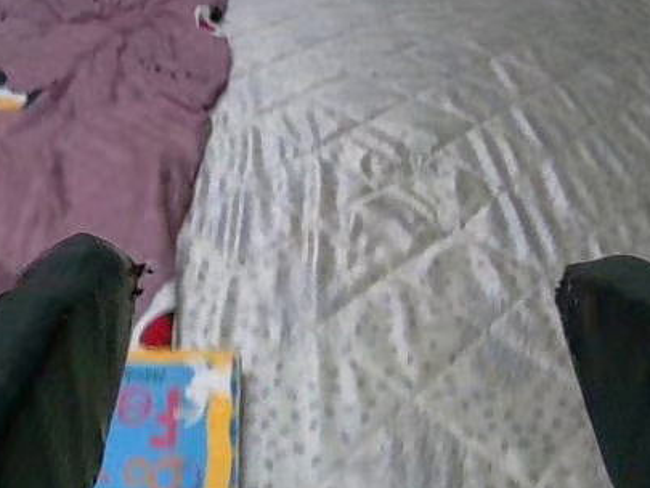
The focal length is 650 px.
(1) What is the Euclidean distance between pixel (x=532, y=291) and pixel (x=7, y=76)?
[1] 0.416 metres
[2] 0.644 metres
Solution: [2] 0.644 metres
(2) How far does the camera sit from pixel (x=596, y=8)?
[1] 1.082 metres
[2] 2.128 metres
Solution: [1] 1.082 metres
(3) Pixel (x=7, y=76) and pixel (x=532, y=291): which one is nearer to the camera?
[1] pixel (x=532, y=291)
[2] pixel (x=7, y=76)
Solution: [1] pixel (x=532, y=291)
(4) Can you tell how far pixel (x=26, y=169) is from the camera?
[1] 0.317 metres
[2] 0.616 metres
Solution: [2] 0.616 metres
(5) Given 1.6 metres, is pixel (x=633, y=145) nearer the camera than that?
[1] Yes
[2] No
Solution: [1] Yes
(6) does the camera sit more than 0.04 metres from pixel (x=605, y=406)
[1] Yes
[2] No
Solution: [1] Yes
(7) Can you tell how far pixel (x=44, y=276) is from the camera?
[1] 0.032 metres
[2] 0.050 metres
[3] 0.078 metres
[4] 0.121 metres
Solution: [3] 0.078 metres
